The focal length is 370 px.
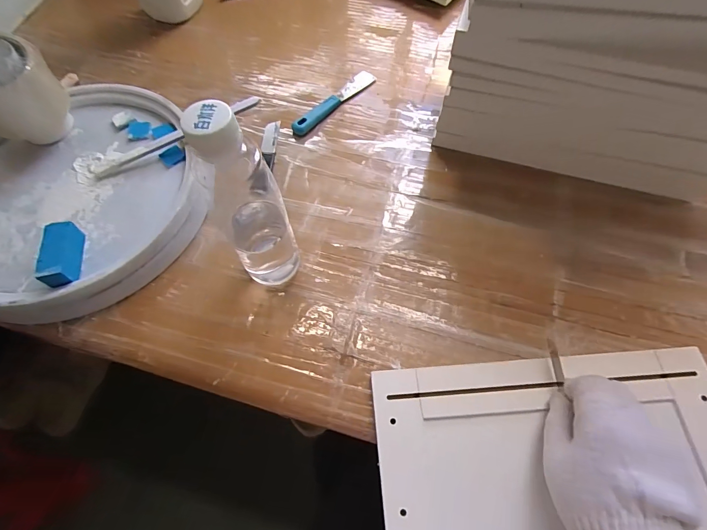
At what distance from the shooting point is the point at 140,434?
1140 millimetres

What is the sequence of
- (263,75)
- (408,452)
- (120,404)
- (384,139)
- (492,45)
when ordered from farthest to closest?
(120,404) > (263,75) > (384,139) > (492,45) > (408,452)

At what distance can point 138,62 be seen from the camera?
1.749 feet

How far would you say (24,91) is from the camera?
0.376m

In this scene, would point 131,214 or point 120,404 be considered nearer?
point 131,214

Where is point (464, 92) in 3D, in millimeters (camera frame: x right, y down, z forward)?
(112, -175, 375)

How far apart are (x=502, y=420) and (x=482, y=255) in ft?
0.543

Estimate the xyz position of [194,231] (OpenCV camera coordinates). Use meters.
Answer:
(-0.172, -0.036, 0.394)

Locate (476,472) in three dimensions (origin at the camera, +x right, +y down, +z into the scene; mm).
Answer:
(96, 163, 286)

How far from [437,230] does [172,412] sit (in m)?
1.169

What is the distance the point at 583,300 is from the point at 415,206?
0.193m

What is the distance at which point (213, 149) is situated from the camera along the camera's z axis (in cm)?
21.6

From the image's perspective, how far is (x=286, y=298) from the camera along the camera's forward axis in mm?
367

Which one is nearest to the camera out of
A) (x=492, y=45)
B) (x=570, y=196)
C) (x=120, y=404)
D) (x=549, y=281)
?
(x=492, y=45)

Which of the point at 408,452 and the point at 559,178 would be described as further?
the point at 559,178

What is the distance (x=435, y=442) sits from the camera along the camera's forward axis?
0.296 m

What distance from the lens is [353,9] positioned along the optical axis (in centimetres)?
59.0

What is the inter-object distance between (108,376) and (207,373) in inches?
37.96

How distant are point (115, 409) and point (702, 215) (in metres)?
1.392

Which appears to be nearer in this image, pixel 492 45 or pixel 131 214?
pixel 492 45

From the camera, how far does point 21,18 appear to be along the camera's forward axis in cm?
58.4

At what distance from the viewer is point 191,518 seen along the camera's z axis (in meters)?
1.114

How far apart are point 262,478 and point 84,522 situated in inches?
19.47
